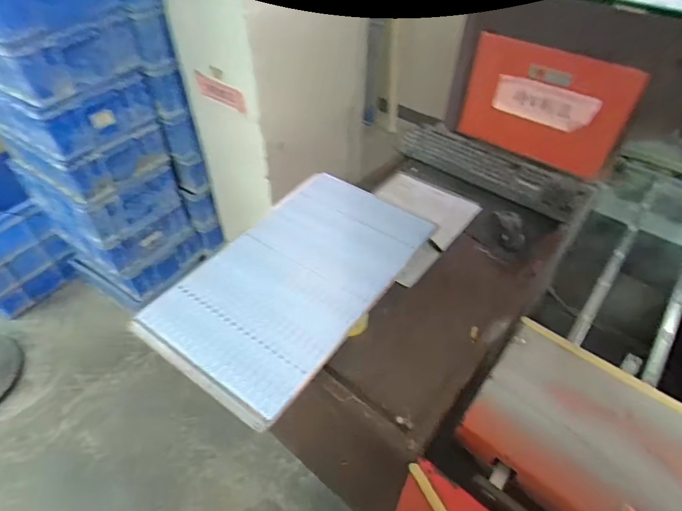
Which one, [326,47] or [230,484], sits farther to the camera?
[326,47]

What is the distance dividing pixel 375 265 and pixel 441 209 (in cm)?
24.8

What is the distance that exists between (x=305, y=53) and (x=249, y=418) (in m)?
1.457

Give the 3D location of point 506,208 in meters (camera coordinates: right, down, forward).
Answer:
(0.342, -0.098, 0.864)

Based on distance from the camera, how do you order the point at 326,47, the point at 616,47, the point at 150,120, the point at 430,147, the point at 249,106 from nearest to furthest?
1. the point at 616,47
2. the point at 430,147
3. the point at 249,106
4. the point at 150,120
5. the point at 326,47

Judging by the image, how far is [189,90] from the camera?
134.0 centimetres

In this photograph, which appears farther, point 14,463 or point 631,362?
point 14,463

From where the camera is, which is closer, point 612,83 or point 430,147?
point 612,83

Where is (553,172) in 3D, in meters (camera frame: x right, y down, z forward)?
(0.446, -0.174, 0.877)

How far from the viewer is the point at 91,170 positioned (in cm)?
128.7

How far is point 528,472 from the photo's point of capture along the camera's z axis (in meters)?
0.539

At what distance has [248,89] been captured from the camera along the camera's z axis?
3.902 feet

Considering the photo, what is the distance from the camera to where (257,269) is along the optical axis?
0.697m

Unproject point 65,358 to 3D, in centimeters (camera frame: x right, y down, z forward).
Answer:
(-108.7, 40.9, 165.1)

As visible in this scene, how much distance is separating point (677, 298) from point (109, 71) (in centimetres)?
146.9

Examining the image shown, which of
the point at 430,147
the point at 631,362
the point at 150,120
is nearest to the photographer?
the point at 631,362

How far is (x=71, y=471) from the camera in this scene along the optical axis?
130.9cm

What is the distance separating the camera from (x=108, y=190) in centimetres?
134.8

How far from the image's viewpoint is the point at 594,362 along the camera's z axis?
23.26 inches

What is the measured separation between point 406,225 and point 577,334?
0.348 metres

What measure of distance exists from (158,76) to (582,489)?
1.435 metres

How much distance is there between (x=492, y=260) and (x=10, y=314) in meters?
1.944

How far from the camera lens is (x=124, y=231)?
57.05 inches
